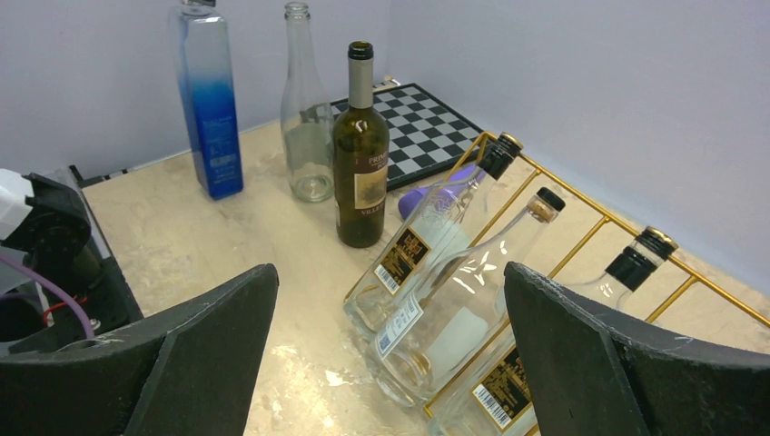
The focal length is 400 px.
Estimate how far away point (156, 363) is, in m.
0.08
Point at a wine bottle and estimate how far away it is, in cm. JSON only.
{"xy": [360, 132], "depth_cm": 47.1}
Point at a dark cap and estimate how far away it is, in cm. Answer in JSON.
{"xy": [547, 194], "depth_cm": 36.9}
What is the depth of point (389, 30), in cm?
99.2
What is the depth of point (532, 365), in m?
0.12
